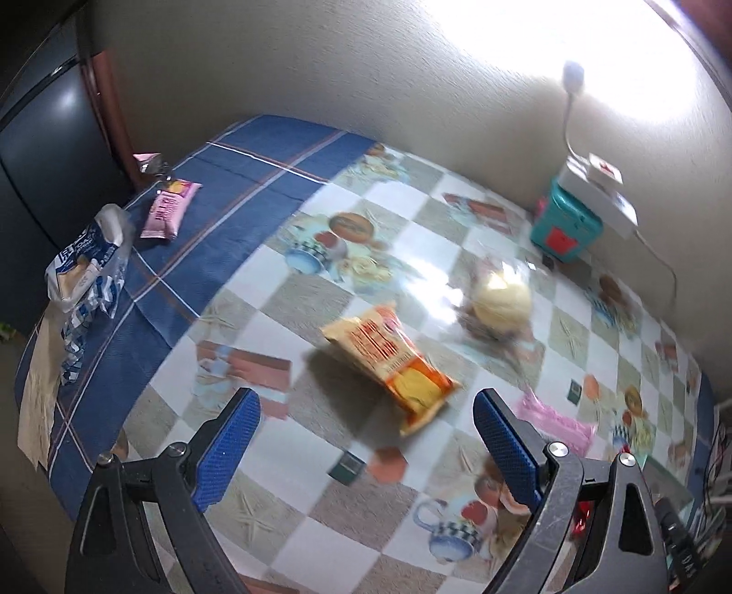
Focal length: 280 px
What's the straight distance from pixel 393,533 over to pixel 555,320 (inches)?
about 10.8 inches
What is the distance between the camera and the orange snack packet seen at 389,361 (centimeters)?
about 20.0 centimeters
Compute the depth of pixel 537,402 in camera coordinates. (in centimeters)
about 19.9 centimeters
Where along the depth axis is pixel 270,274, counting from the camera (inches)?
about 10.4 inches
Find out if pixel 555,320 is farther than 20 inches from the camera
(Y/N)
N
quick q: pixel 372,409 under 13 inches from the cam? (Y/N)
Y
